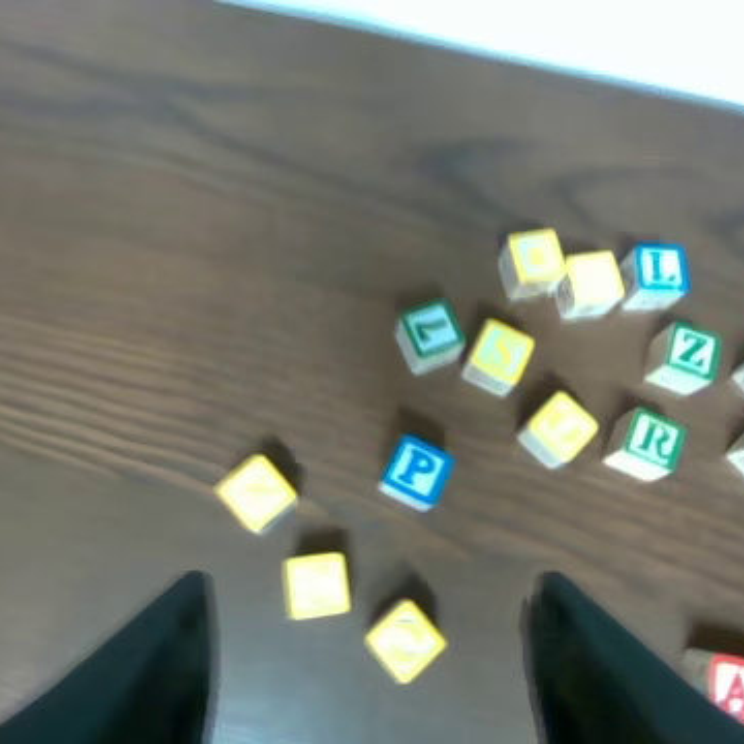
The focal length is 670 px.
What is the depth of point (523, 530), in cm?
38.8
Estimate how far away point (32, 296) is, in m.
0.417
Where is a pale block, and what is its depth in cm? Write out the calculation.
Position in the image: (590, 292)
Endpoints: (556, 290), (621, 280)
Size in the image = √((621 − 556)² + (290 − 280)²) = 66 px
Physical size ≈ 3.8 cm
Distance = focal length × physical size ÷ size in the image = 670 × 3.8 ÷ 66 = 38.6 cm
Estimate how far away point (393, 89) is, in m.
0.474
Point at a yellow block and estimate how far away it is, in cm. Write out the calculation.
Position in the image: (253, 488)
Endpoints: (236, 470), (275, 515)
Size in the image = √((275 − 236)² + (515 − 470)²) = 60 px
Physical size ≈ 3.2 cm
Distance = focal length × physical size ÷ size in the image = 670 × 3.2 ÷ 60 = 35.7 cm
